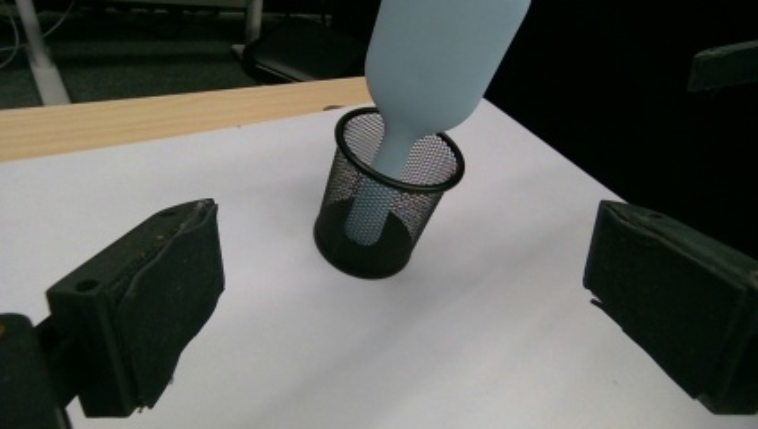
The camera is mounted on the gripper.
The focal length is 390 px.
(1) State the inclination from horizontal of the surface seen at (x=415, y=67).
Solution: 86°
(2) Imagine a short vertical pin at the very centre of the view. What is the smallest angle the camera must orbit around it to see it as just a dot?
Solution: 48°
